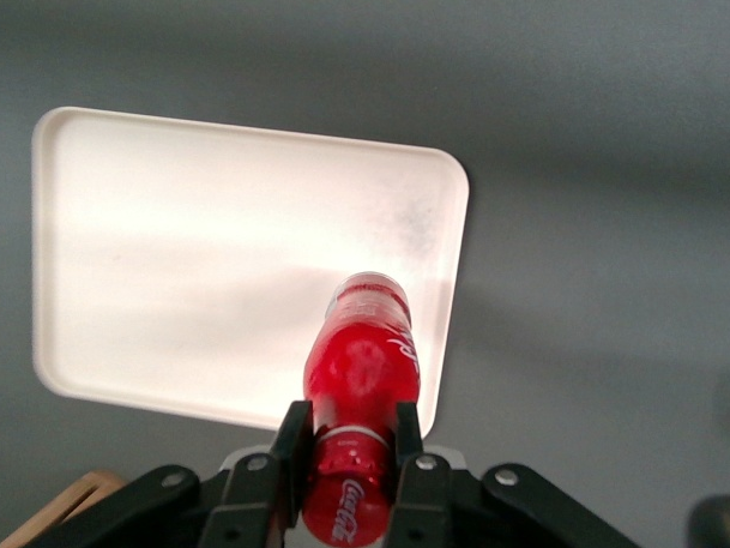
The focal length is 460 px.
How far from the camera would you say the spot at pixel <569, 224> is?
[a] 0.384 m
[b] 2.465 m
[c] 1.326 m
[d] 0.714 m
a
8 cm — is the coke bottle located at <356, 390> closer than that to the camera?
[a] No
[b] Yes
a
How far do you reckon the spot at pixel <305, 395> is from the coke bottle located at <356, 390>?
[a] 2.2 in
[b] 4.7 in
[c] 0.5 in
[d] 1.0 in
d
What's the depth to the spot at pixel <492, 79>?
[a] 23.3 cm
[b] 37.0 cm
b
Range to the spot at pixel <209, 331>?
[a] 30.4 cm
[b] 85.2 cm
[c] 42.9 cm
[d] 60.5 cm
c
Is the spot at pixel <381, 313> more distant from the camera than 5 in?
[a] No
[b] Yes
b
